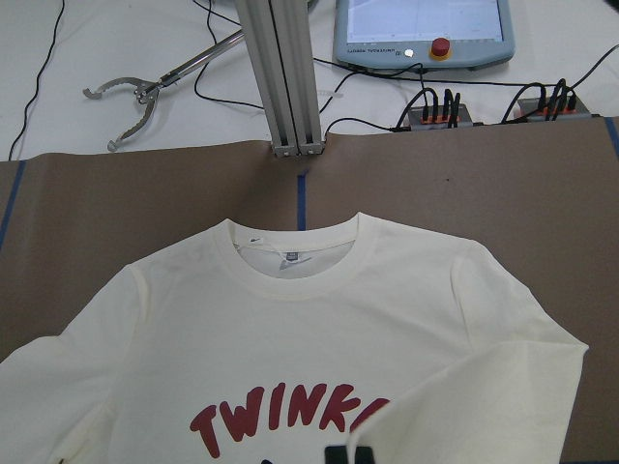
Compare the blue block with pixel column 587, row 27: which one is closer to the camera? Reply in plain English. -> The camera can't see the blue block from here.
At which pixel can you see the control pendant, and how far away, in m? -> column 421, row 29, 0.772 metres
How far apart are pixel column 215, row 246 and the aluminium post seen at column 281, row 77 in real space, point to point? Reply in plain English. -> approx 0.216 metres
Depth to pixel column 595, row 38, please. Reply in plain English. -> 0.760 metres.
